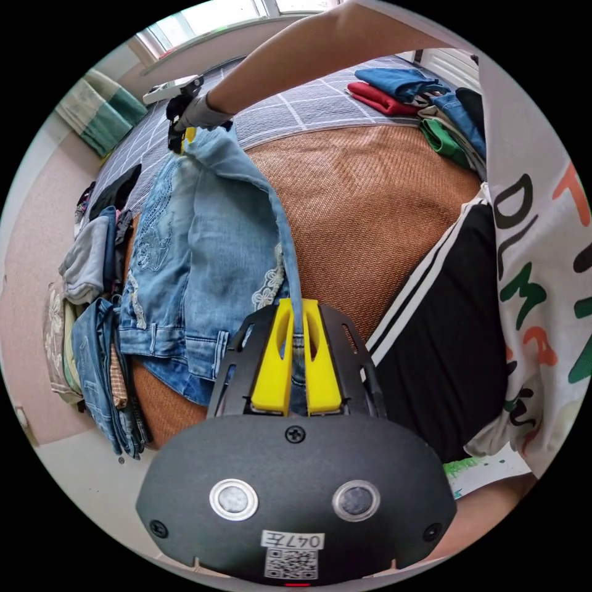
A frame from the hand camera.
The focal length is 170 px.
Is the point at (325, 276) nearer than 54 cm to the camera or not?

Yep.

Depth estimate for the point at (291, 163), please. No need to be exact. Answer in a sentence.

The point at (291, 163) sits about 45 cm away.

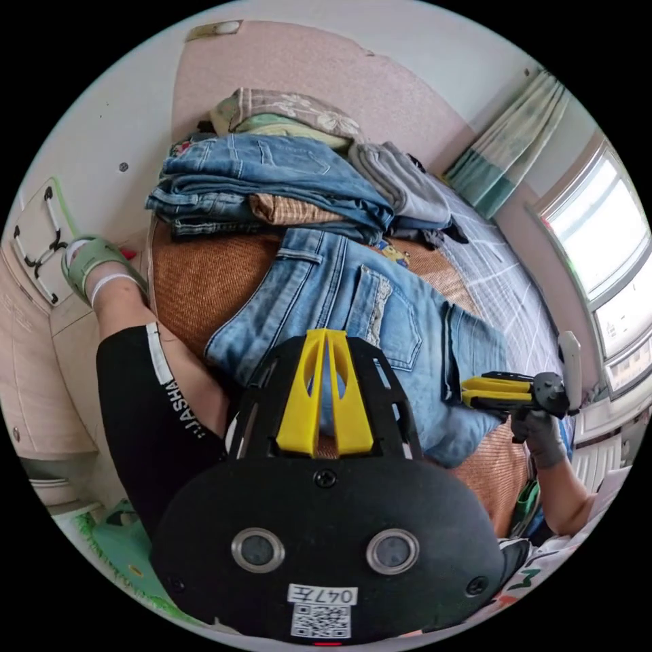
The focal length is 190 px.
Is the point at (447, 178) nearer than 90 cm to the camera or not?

Nope.

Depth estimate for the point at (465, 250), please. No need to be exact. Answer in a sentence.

The point at (465, 250) sits about 90 cm away.

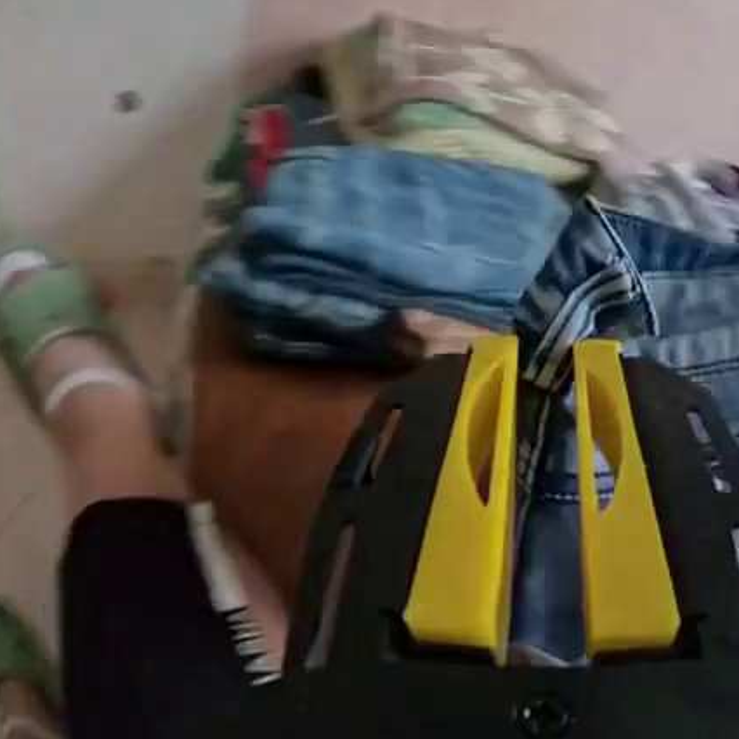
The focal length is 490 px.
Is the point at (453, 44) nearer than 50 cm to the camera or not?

Nope.

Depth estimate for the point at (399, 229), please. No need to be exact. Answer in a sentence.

The point at (399, 229) sits about 74 cm away.

